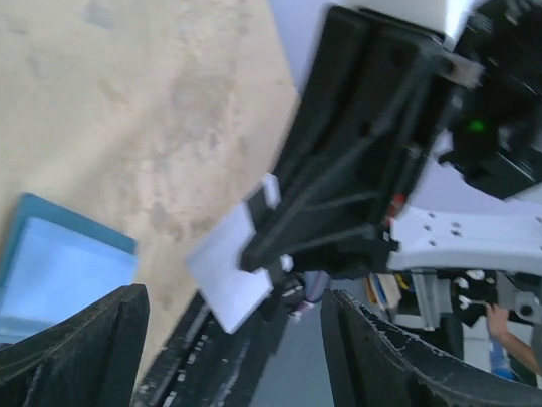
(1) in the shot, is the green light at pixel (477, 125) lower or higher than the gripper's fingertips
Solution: higher
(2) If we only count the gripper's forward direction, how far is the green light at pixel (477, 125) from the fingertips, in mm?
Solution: 156 millimetres
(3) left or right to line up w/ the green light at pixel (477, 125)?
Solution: right
